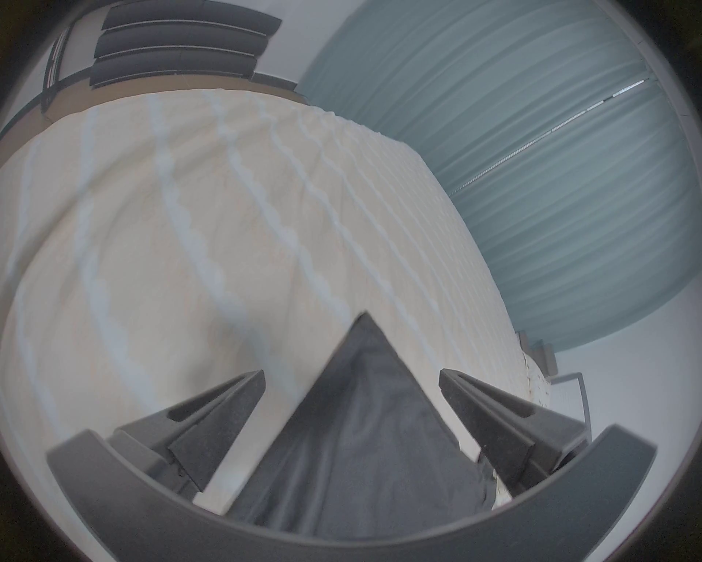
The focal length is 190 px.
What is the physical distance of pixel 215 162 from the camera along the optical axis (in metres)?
0.137

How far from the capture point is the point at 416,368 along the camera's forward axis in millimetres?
213

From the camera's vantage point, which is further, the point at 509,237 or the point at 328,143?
the point at 509,237

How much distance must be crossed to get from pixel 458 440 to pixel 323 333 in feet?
0.944

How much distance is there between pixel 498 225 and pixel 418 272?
1233mm

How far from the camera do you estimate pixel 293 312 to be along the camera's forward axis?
144mm

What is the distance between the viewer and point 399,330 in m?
0.217

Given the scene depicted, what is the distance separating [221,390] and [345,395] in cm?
10.2

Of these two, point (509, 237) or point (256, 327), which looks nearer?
point (256, 327)

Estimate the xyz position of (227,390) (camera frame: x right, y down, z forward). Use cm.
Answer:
(-5.2, 4.6, 6.5)

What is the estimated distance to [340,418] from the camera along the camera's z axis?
12.9cm

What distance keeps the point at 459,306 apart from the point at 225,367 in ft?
1.381

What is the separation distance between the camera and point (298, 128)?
0.246 metres

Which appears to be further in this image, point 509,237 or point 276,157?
point 509,237

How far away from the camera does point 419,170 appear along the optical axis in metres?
0.689

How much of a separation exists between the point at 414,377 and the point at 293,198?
9.51 inches

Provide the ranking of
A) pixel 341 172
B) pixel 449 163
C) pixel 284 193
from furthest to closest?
pixel 449 163
pixel 341 172
pixel 284 193

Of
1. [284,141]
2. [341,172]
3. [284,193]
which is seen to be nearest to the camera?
[284,193]

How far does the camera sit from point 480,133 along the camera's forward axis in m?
0.847

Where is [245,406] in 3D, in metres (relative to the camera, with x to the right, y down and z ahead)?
(-0.048, 0.058, 0.072)

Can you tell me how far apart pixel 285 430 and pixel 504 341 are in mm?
898

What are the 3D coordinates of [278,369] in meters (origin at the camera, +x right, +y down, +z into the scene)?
(-0.050, 0.062, 0.120)

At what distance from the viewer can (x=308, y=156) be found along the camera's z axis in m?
0.234
